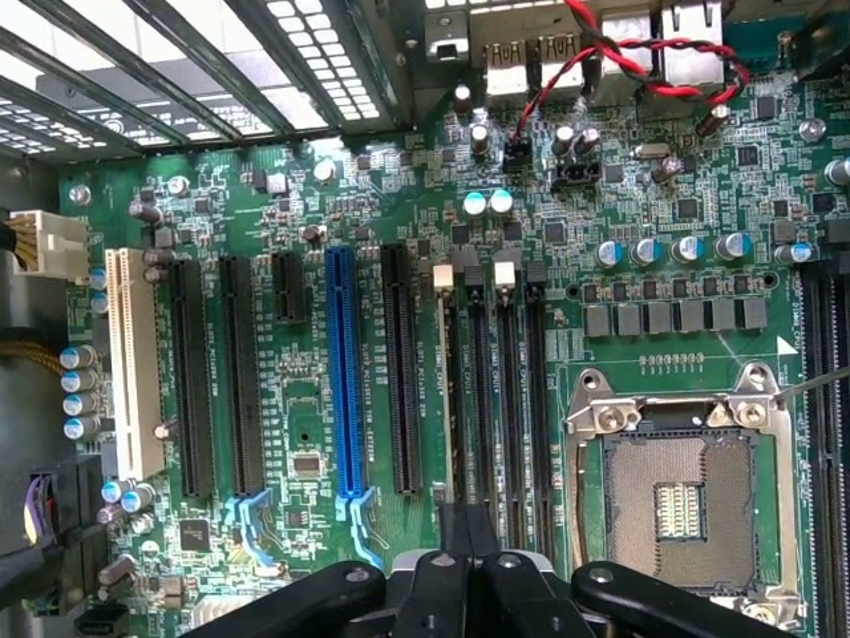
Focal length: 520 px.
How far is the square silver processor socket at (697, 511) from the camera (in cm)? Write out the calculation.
Physical size ~ 4.7 cm
Endpoints: (612, 511), (752, 511)
Size in the image = 752 - 612 = 140 px
Distance = focal length * physical size / size in the image = 520 * 4.7 / 140 = 17.5 cm
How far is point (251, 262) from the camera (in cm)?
20.0
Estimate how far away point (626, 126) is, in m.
0.184
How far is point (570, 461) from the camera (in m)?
0.187
